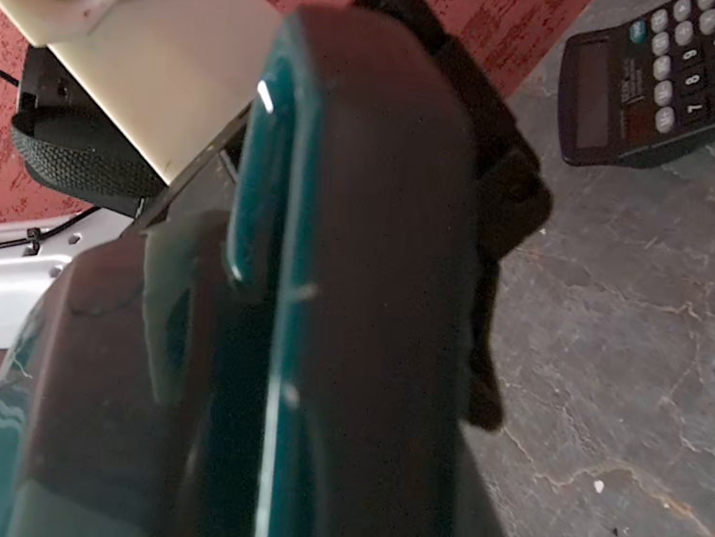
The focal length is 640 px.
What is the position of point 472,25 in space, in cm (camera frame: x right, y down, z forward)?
(10.4, -22.5, 67.2)

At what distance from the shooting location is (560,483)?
1.415 feet

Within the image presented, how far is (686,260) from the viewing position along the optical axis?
439 millimetres

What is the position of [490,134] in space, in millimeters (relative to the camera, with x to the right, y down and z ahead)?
(30, -31, 169)

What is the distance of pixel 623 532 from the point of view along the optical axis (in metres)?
0.392

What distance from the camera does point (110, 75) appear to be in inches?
5.50

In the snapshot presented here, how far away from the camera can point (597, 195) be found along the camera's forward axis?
1.685 feet

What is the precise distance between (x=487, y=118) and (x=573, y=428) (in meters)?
0.317

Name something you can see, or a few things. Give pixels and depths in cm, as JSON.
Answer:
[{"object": "calculator", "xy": [706, 51], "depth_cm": 46.8}]

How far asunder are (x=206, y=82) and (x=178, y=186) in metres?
0.025

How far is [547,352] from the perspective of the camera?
1.585ft

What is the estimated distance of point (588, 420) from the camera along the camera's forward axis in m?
0.438

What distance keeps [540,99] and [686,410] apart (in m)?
0.298

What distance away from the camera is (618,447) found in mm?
416
